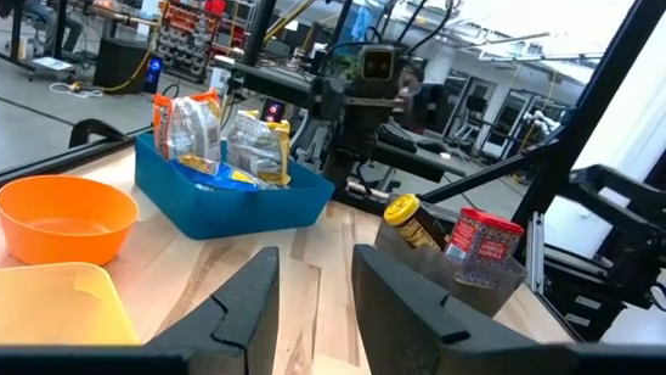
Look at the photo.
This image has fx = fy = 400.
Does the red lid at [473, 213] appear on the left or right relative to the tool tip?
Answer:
Should be right.
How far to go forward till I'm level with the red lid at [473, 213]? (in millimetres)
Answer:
326 millimetres in the pointing direction.
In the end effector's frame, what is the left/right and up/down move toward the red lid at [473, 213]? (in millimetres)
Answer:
Move the gripper 213 millimetres right and 123 millimetres down.
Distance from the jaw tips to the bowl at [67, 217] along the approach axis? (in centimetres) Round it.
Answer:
28 centimetres ahead.
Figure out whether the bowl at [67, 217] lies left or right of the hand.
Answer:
Left, that's it.
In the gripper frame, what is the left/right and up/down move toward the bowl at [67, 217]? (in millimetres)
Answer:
The in-plane displacement from the gripper axis to the bowl at [67, 217] amounts to 232 millimetres left and 107 millimetres down.
